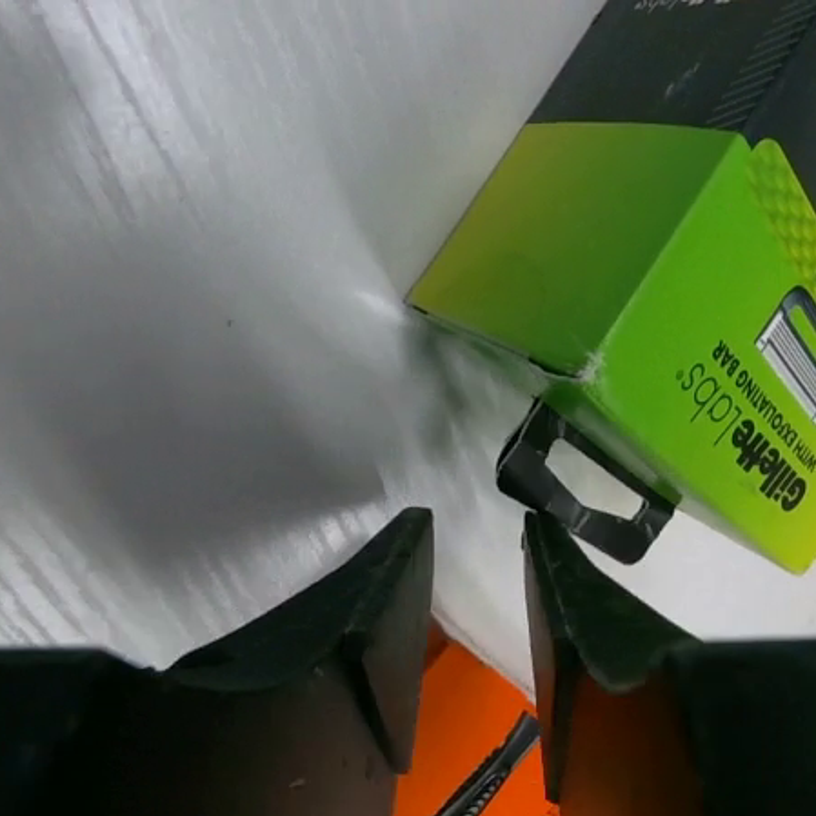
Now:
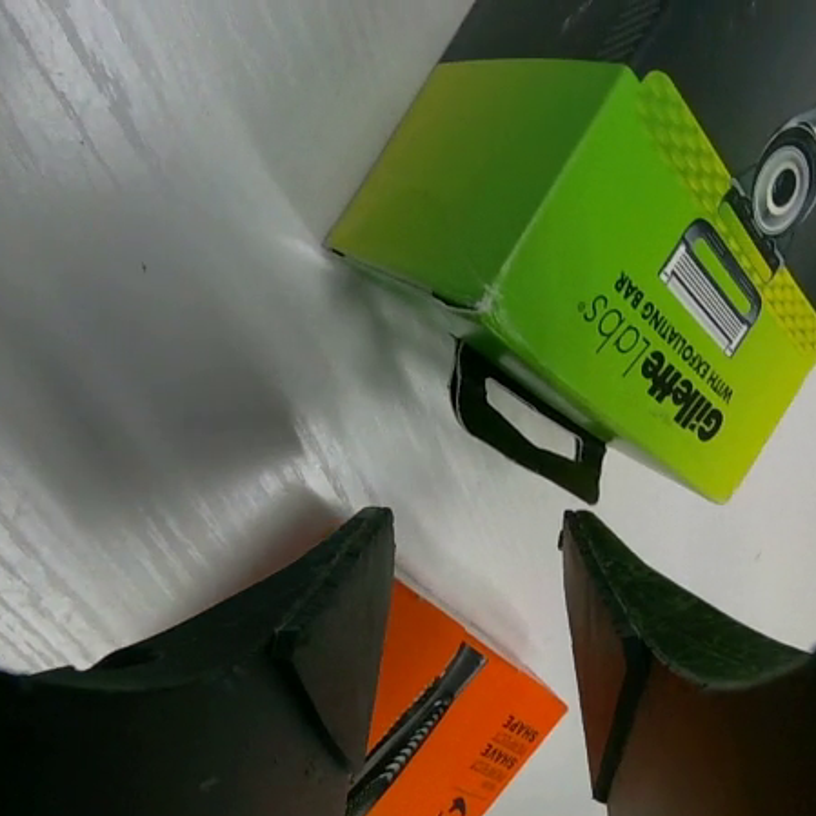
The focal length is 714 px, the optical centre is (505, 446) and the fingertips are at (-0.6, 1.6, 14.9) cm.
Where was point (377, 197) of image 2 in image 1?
[463, 255]
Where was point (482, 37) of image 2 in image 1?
[577, 98]
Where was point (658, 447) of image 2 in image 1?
[741, 517]
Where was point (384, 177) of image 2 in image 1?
[473, 236]
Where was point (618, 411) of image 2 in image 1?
[705, 480]
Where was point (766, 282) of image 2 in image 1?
out of view
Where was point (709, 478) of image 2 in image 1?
[789, 549]
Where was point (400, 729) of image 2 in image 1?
[457, 801]
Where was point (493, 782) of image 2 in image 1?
out of view
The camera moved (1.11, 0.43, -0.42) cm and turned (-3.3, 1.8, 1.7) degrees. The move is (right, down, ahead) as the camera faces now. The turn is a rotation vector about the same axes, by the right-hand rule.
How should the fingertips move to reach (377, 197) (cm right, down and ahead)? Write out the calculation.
In image 1: (463, 255)
Lens distortion: small
Corrected for the turn = (463, 255) rotated by (3.3, -1.8, -1.7) degrees = (433, 211)
Disparity in x = 433 - 377 = 56 px
Pixels from centre = 433 - 505 = -72 px
Depth = (focal length × move right - pixels from centre × move ahead) / disparity = (714 × 1.11 - (-72) × (-0.42)) / 56 = (792.54 - 30.24) / 56 = 762.3 / 56 = 13.6 cm
Right of the camera = (x - centre x) × depth / focal length = (377 - 505) × 13.6 / 714 = -2.4 cm
Down from the camera = (y - centre y) × depth / focal length = (197 - 446) × 13.6 / 714 = -4.7 cm
From the fingertips = (right, down, depth) - fingertips = (-2.4, -4.7, 13.6) - (-0.6, 1.6, 14.9) = (-1.8, -6.3, -1.3) cm
Between the fingers? no
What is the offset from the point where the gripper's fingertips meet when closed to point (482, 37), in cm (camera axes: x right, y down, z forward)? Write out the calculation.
In image 1: (577, 98)
Lens distortion: small
Corrected for the turn = (577, 98) rotated by (3.3, -1.8, -1.7) degrees = (545, 45)
Disparity in x = 545 - 482 = 63 px
Pixels from centre = 545 - 505 = 40 px
Depth = (focal length × move right - pixels from centre × move ahead) / disparity = (714 × 1.11 - 40 × (-0.42)) / 63 = (792.54 - (-16.8)) / 63 = 809.34 / 63 = 12.8 cm
Right of the camera = (x - centre x) × depth / focal length = (482 - 505) × 12.8 / 714 = -0.4 cm
Down from the camera = (y - centre y) × depth / focal length = (37 - 446) × 12.8 / 714 = -7.3 cm
From the fingertips = (right, down, depth) - fingertips = (-0.4, -7.3, 12.8) - (-0.6, 1.6, 14.9) = (0.2, -8.9, -2.1) cm
Between the fingers? no
